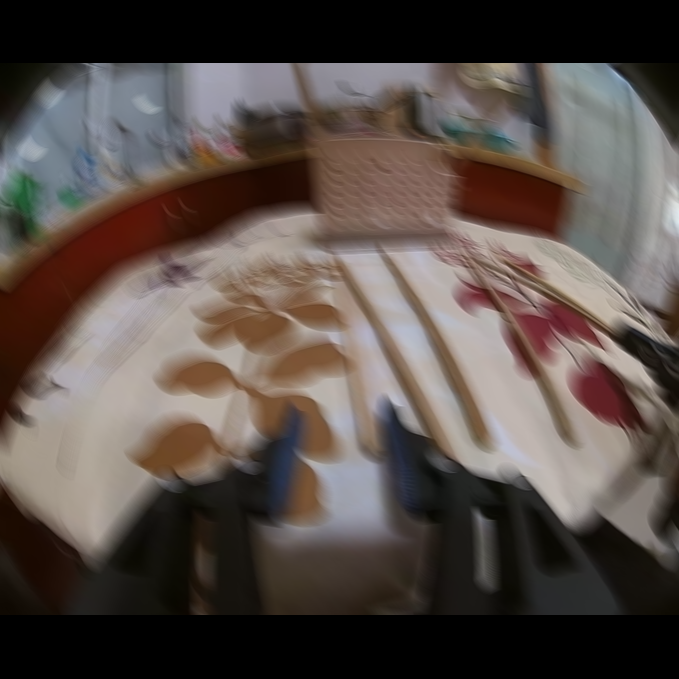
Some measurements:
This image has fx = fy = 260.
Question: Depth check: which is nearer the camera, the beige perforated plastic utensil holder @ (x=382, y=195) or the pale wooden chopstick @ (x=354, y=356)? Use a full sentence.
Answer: Weighing the beige perforated plastic utensil holder @ (x=382, y=195) against the pale wooden chopstick @ (x=354, y=356) for camera distance, the nearer is the pale wooden chopstick.

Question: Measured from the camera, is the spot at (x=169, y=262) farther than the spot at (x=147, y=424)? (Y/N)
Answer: Y

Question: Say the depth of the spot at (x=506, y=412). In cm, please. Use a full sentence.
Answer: Along the camera's viewing axis, the spot at (x=506, y=412) is 12.4 centimetres out.

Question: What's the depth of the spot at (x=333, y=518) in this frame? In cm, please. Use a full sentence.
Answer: Relative to the camera, the spot at (x=333, y=518) sits at a depth of 9.3 centimetres.

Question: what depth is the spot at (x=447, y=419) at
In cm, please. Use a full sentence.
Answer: Measured from the camera, the spot at (x=447, y=419) is 12.6 centimetres away.

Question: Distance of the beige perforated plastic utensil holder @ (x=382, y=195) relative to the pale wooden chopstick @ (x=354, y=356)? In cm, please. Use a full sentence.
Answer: The pale wooden chopstick @ (x=354, y=356) and the beige perforated plastic utensil holder @ (x=382, y=195) are 22.1 centimetres apart.

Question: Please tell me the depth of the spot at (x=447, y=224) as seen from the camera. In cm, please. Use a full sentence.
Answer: Along the camera's viewing axis, the spot at (x=447, y=224) is 31.1 centimetres out.

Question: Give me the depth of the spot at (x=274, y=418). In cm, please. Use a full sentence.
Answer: From the lens, the spot at (x=274, y=418) is about 13.4 centimetres away.

